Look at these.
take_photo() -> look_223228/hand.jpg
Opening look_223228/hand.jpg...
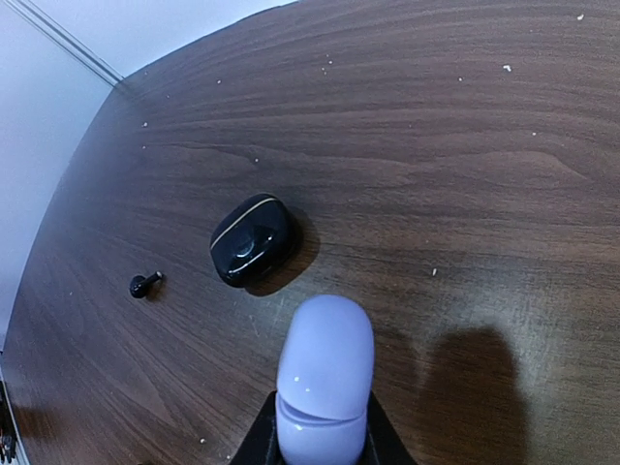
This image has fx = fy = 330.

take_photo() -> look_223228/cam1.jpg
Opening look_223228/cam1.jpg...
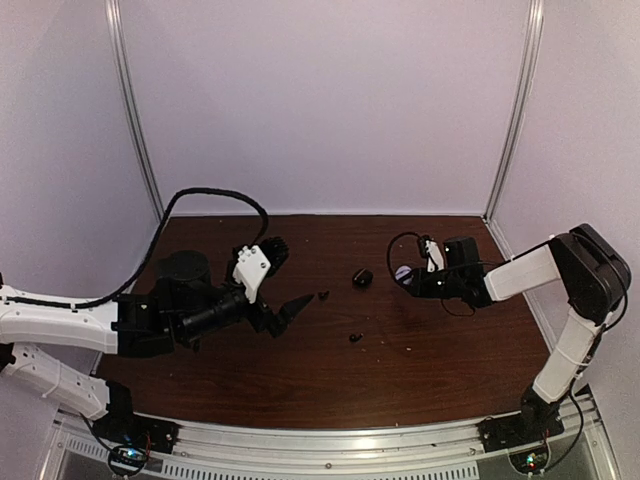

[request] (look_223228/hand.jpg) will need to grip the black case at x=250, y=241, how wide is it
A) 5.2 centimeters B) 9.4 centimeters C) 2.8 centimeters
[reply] A) 5.2 centimeters
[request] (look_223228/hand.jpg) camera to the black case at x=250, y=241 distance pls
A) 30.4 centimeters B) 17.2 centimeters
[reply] B) 17.2 centimeters
